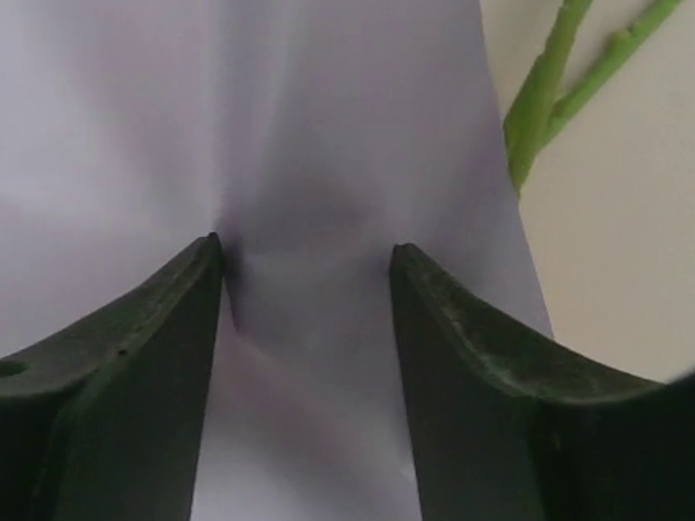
Query: Measure the gap from the fingertips to the lilac paper at [17, 128]. A rough figure will do.
Result: 70 mm
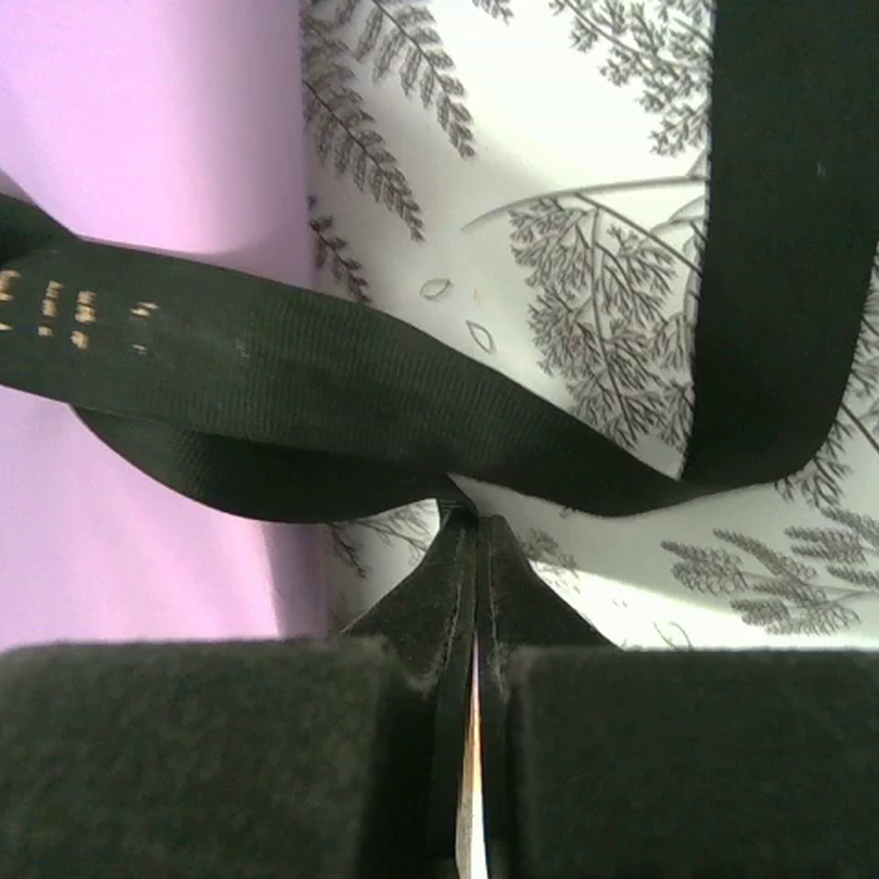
Query: Measure the gap from the fingertips to the purple paper at [145, 119]. A rough figure will do.
Result: 98 mm
